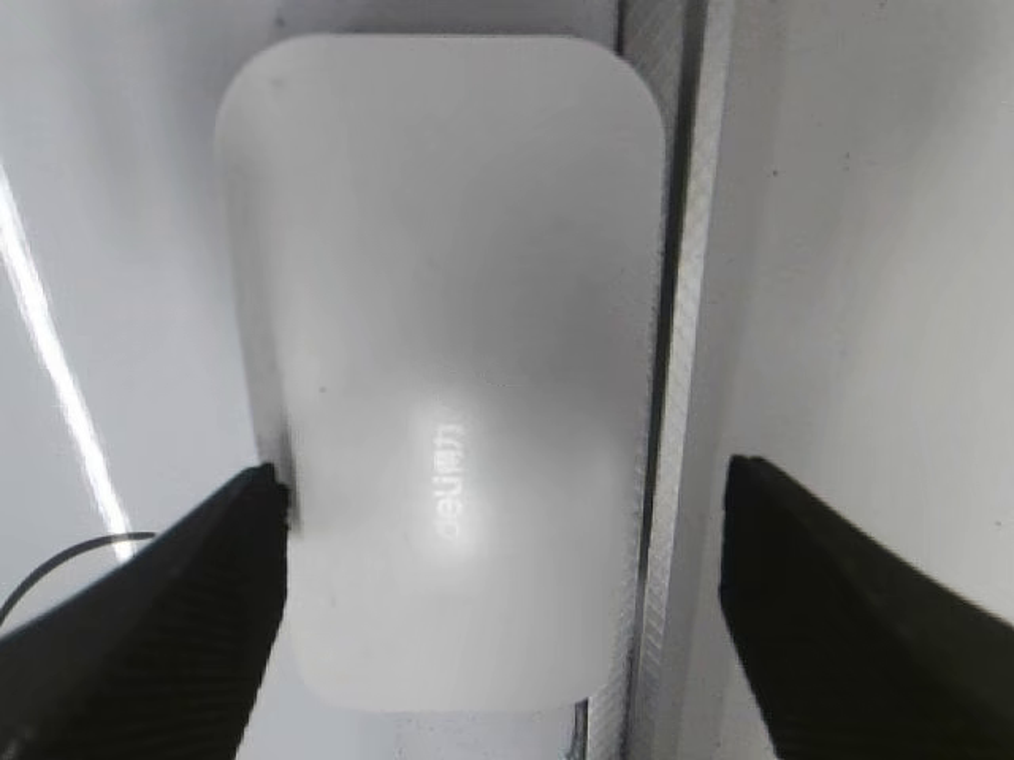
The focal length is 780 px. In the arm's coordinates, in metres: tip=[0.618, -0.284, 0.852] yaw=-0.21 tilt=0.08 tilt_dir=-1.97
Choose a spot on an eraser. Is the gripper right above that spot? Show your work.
Eraser: at (452, 382)
Spot straight below the gripper: (503, 475)
Offset right in the picture ≈ -0.008 m
Offset up in the picture ≈ 0.018 m
Picture right, in the arm's axes = (cos(yaw), sin(yaw)) = (cos(-0.21), sin(-0.21)) = (0.978, -0.208)
Picture up, in the arm's axes = (-sin(yaw), cos(yaw)) = (0.208, 0.978)
Move = offset right × picture right + offset up × picture up = -0.008 × (0.978, -0.208) + 0.018 × (0.208, 0.978) = (-0.004, 0.019) m
Goal = tip + move = (0.618, -0.284) + (-0.004, 0.019) = (0.614, -0.265) m
Distance to move = √((-0.004)² + 0.019²) = 0.019 m
Lined up (within 0.02 m)? 0.019 < 0.02, so yes
